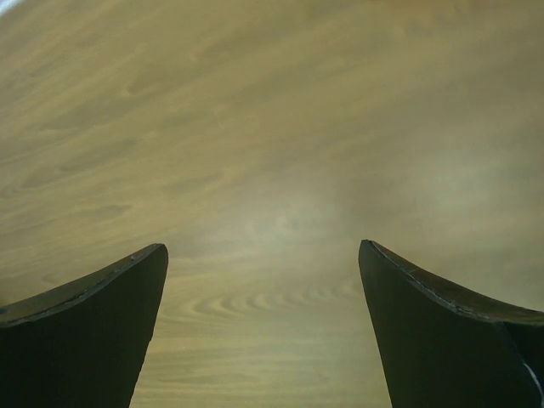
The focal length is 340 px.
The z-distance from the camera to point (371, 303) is 13.5cm.
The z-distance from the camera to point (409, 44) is 27.7cm.
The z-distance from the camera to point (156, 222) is 38.3cm.
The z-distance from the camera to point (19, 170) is 50.7cm.
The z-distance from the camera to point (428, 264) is 26.2cm.
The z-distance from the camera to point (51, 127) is 47.8cm.
